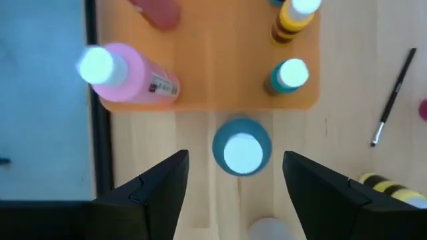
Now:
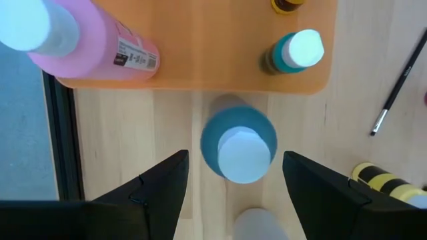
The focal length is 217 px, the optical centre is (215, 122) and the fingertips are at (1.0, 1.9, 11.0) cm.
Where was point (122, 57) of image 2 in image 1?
[154, 85]
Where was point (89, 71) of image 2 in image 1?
[132, 96]
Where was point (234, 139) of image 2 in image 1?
[235, 140]
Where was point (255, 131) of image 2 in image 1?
[253, 135]
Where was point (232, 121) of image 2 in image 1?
[235, 129]
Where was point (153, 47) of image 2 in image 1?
[175, 78]
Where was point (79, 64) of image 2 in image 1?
[127, 91]
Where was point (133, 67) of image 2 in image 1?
[161, 94]
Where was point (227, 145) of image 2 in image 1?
[229, 145]
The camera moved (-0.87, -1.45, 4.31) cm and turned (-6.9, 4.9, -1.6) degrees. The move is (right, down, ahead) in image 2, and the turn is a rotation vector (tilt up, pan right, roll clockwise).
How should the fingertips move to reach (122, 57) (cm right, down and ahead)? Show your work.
Match in image 1: (154, 85)
Lens distortion: small
With the camera's turn undone = (154, 85) rotated by (6.9, -4.9, 1.6) degrees = (133, 54)
Shift in x = 133 - 122 = 11 px
Pixels from centre = 133 - 215 = -82 px
Depth = (focal length * move right - pixels from centre * move ahead) / shift = (217 * (-0.87) - (-82) * 4.31) / 11 = (-188.79 - (-353.42)) / 11 = 164.63 / 11 = 15.0 cm
Right of the camera = (x - centre x) * depth / focal length = (122 - 215) * 15.0 / 217 = -6.4 cm
Down from the camera = (y - centre y) * depth / focal length = (57 - 122) * 15.0 / 217 = -4.5 cm
From the fingertips = (right, down, depth) - fingertips = (-6.4, -4.5, 15.0) - (1.0, 1.9, 11.0) = (-7.4, -6.4, 4.0) cm
Would the fingertips close on that exact spot? no
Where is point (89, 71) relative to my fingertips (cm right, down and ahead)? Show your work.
Match in image 1: (132, 96)
Lens distortion: small
With the camera's turn undone = (132, 96) rotated by (6.9, -4.9, 1.6) degrees = (109, 65)
Shift in x = 109 - 89 = 20 px
Pixels from centre = 109 - 215 = -106 px
Depth = (focal length * move right - pixels from centre * move ahead) / shift = (217 * (-0.87) - (-106) * 4.31) / 20 = (-188.79 - (-456.86)) / 20 = 268.07 / 20 = 13.4 cm
Right of the camera = (x - centre x) * depth / focal length = (89 - 215) * 13.4 / 217 = -7.8 cm
Down from the camera = (y - centre y) * depth / focal length = (71 - 122) * 13.4 / 217 = -3.1 cm
From the fingertips = (right, down, depth) - fingertips = (-7.8, -3.1, 13.4) - (1.0, 1.9, 11.0) = (-8.8, -5.0, 2.4) cm
Would the fingertips close on that exact spot? no
